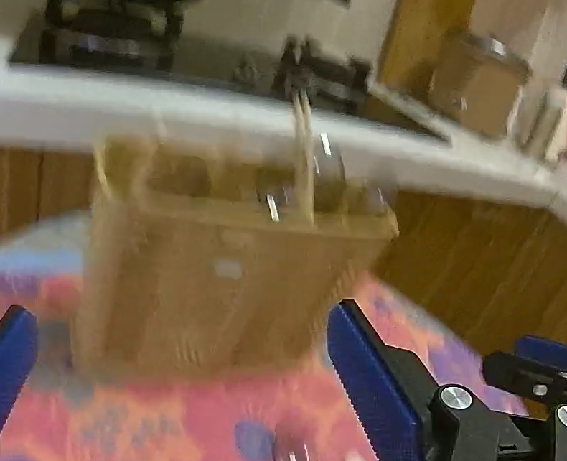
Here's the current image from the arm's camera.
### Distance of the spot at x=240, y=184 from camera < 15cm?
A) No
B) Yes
A

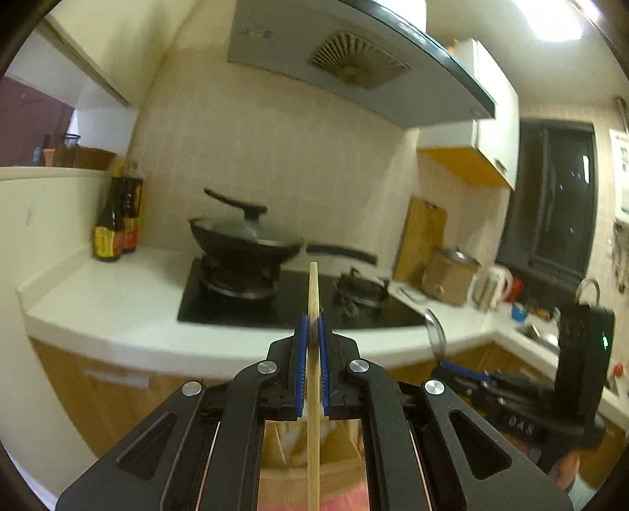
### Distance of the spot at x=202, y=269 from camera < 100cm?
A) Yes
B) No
A

